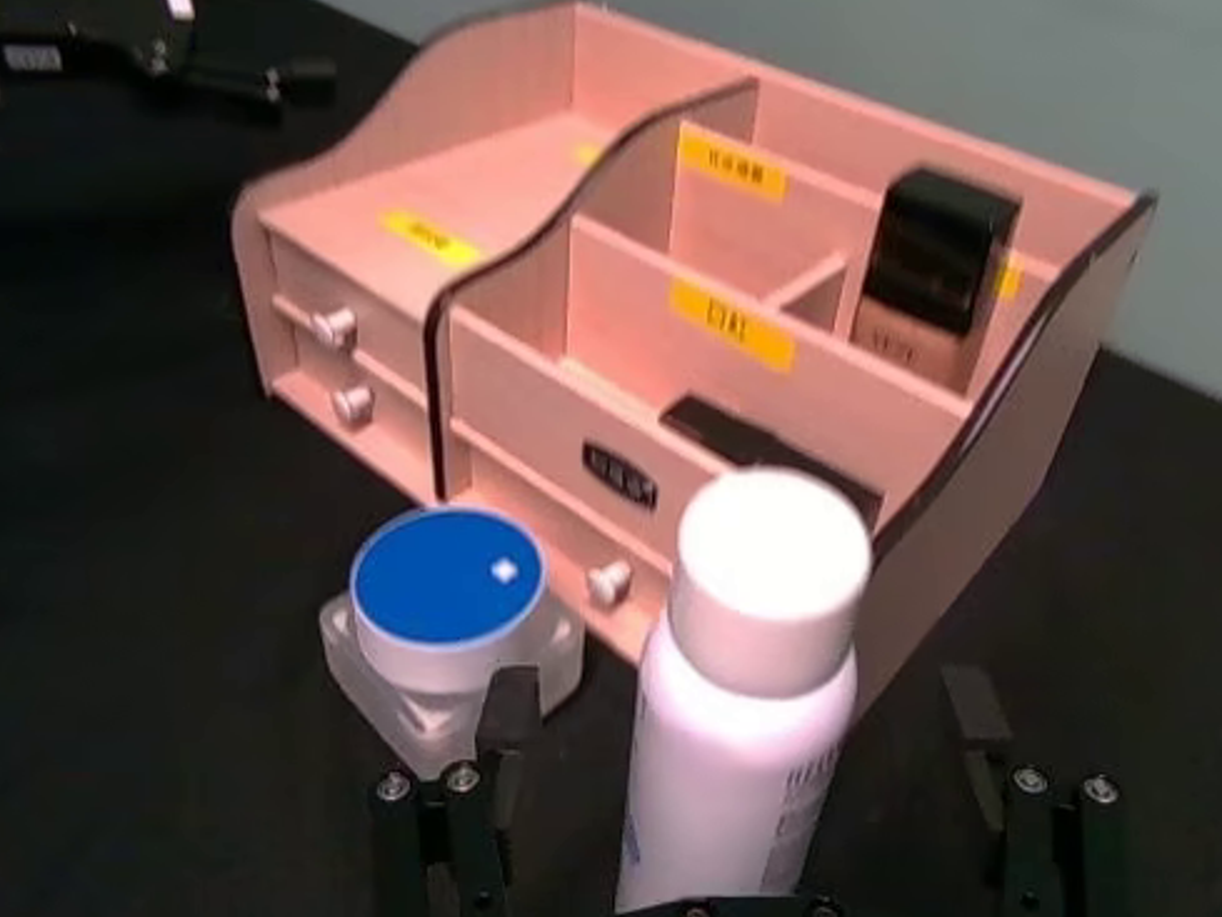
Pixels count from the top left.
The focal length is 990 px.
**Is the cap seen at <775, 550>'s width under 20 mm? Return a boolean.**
False

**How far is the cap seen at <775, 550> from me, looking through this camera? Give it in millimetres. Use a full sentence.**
Looking through the camera, the cap seen at <775, 550> is about 173 mm away.

